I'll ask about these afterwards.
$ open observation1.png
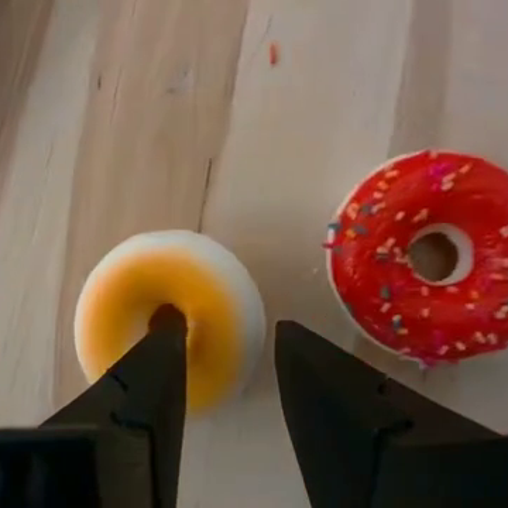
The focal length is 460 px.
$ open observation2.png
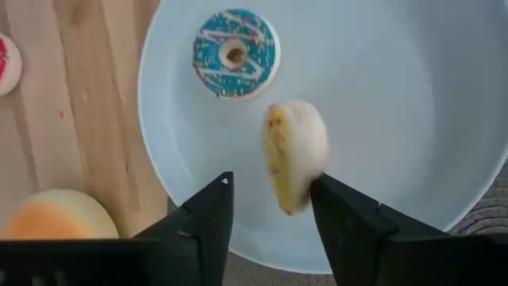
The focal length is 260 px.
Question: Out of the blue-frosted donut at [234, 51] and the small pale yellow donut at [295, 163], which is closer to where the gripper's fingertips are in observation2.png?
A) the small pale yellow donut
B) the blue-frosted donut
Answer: A)

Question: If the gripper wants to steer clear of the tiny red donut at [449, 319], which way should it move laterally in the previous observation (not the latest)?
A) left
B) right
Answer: A)

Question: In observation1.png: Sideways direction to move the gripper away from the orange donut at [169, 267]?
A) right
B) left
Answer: A)

